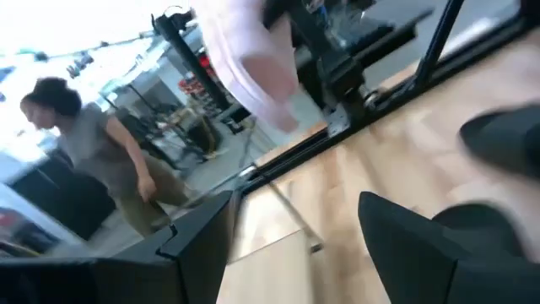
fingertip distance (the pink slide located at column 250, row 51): 14.6cm
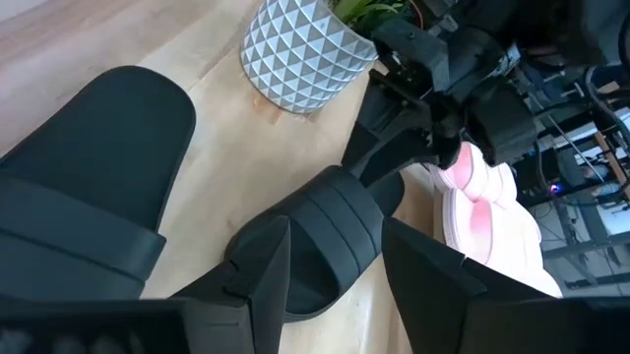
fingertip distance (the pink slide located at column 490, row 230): 33.3cm
